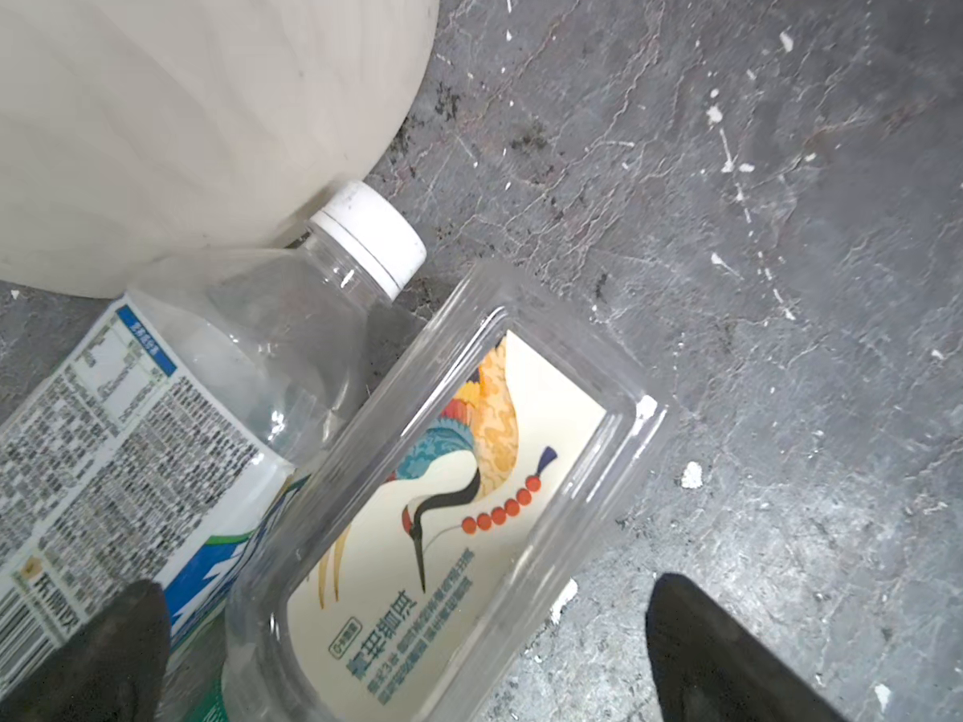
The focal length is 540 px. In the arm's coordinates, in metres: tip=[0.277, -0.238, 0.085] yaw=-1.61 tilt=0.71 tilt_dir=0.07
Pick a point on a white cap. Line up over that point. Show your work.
White cap: pixel (373, 239)
Going straight down, the gripper lands at: (410, 599)
Offset right in the picture: about -0.010 m
Offset up in the picture: about 0.075 m
Picture right, in the arm's axes = (cos(yaw), sin(yaw)) = (cos(-1.61), sin(-1.61)) = (-0.039, -0.999)
Picture up, in the arm's axes = (-sin(yaw), cos(yaw)) = (0.999, -0.039)
Move = offset right * picture right + offset up * picture up = -0.010 * (-0.039, -0.999) + 0.075 * (0.999, -0.039) = (0.075, 0.007) m
New position = tip + move = (0.277, -0.238) + (0.075, 0.007) = (0.352, -0.231) m
Length of the move = sqrt(0.075^2 + 0.007^2) = 0.075 m
Lined up to begin with (within 0.02 m)? 0.075 >= 0.02, so no
